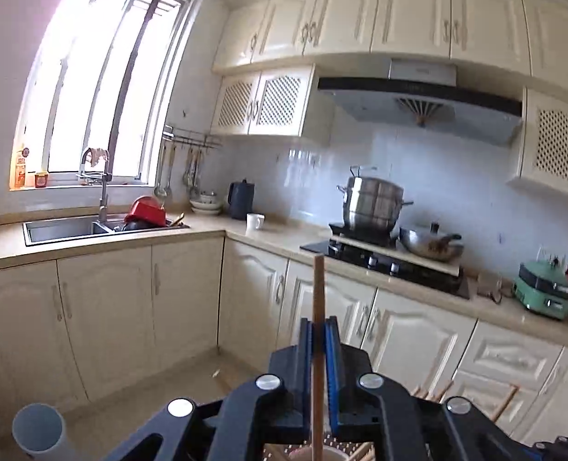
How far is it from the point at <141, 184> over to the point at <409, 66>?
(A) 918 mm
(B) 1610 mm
(B)
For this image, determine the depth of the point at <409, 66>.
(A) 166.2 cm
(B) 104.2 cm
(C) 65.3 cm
(B)
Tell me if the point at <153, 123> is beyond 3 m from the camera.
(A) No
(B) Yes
(A)
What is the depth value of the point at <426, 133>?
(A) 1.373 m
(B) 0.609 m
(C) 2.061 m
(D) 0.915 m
(A)
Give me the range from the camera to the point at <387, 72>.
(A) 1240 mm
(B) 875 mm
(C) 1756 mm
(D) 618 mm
(A)
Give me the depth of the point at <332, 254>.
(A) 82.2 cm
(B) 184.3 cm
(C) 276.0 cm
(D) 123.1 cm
(D)
